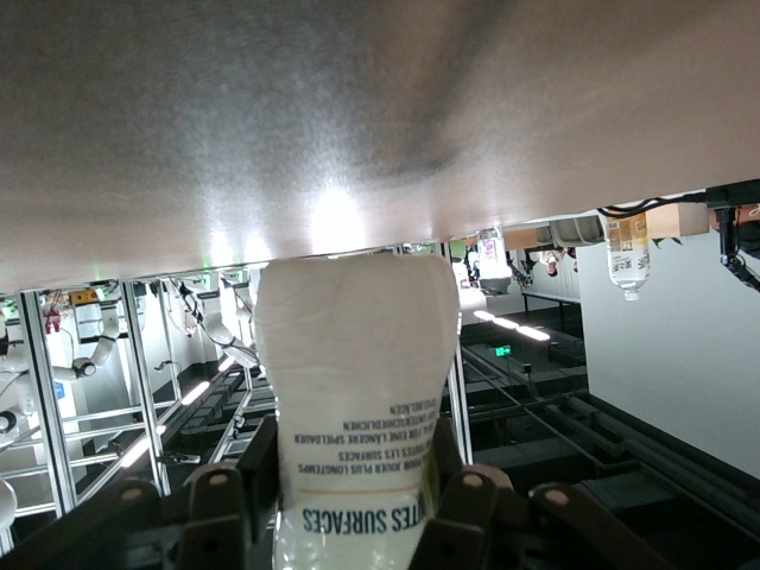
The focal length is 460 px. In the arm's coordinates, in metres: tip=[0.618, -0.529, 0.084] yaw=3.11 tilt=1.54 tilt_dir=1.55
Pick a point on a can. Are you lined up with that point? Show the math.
Can: pixel (358, 380)
Going straight down, the gripper lands at: (314, 197)
Gap right in the picture: about 0.009 m
Gap up in the picture: about 0.036 m (as if seen from straight overhead; perspective puts the point's pixel below the landing spot)
Picture right, in the arm's axes = (cos(yaw), sin(yaw)) = (cos(3.11), sin(3.11)) = (-1.000, 0.032)
Picture up, in the arm's axes = (-sin(yaw), cos(yaw)) = (-0.032, -1.000)
Move = gap right * picture right + gap up * picture up = 0.009 * (-1.000, 0.032) + 0.036 * (-0.032, -1.000) = (-0.010, -0.036) m
Target = tip + move = (0.618, -0.529) + (-0.010, -0.036) = (0.608, -0.565) m
Length of the move = sqrt((-0.010)^2 + (-0.036)^2) = 0.037 m
Lined up (within 0.02 m)? 0.037 >= 0.02, so no
